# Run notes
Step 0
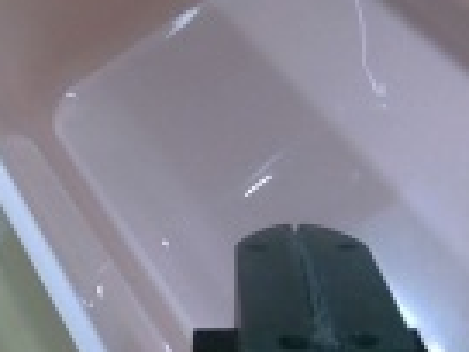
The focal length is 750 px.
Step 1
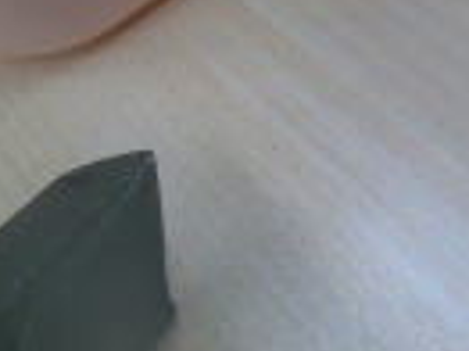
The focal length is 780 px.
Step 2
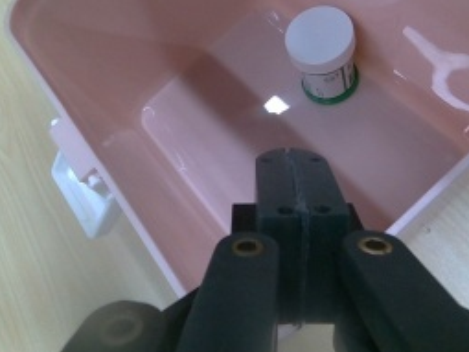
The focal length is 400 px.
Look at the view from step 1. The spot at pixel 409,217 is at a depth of 10.8 centimetres.
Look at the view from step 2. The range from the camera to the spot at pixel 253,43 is 30.6 centimetres.
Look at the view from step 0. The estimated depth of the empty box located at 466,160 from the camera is 23.4 centimetres.
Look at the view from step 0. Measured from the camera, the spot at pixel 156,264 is 24.1 centimetres away.
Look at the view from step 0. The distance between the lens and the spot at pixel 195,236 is 24.2 centimetres.
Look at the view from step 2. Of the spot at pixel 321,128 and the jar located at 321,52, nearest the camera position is the jar located at 321,52.
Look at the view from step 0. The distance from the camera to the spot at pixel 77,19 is 26.9 centimetres.
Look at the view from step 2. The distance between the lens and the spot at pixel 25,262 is 31.2 centimetres.
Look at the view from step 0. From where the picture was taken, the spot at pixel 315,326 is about 8.4 centimetres away.
